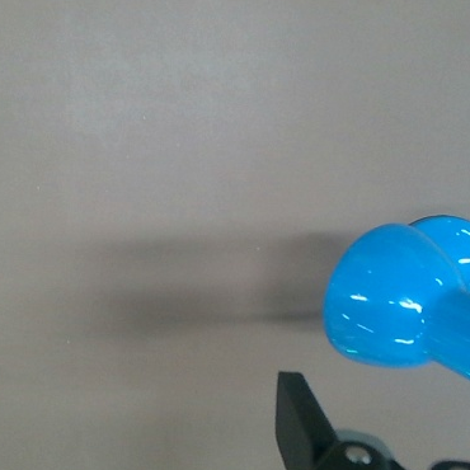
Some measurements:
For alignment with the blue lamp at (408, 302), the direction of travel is right.
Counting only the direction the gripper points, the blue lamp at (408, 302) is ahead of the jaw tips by 17.5 cm.
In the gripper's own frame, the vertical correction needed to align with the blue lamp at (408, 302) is 3.0 cm down.
